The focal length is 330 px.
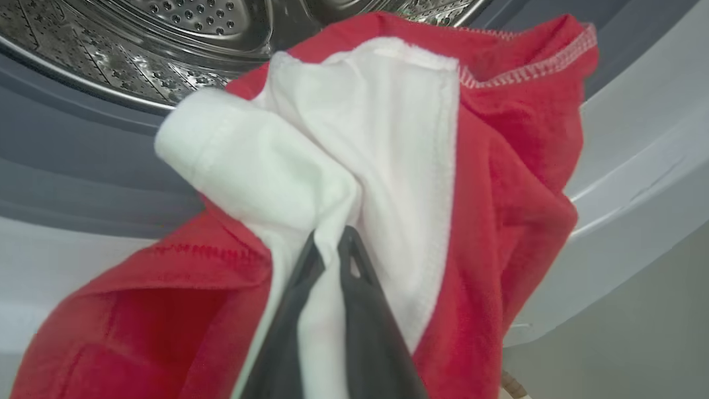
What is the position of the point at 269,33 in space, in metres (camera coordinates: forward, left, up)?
(0.381, 0.104, 0.206)

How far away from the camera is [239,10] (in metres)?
0.354

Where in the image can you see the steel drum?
(175,6)

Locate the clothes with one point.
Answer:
[372,125]

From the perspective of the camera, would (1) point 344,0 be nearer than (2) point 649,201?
No

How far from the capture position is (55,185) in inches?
4.06

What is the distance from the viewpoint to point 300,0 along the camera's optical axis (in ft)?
1.195

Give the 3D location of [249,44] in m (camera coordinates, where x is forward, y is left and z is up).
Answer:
(0.381, 0.130, 0.193)

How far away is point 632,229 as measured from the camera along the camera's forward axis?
0.170 meters

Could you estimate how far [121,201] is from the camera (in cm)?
11.5

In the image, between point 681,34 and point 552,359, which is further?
point 552,359

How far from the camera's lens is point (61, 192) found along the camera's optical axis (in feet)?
0.342

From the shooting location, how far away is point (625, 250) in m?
0.196

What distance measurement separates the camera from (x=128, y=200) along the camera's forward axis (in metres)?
0.116

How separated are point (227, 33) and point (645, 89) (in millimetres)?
390

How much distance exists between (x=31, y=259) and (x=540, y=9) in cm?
22.6

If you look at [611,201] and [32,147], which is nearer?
[32,147]

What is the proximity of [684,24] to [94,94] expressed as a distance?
9.32 inches

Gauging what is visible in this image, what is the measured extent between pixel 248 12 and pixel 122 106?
0.273 meters
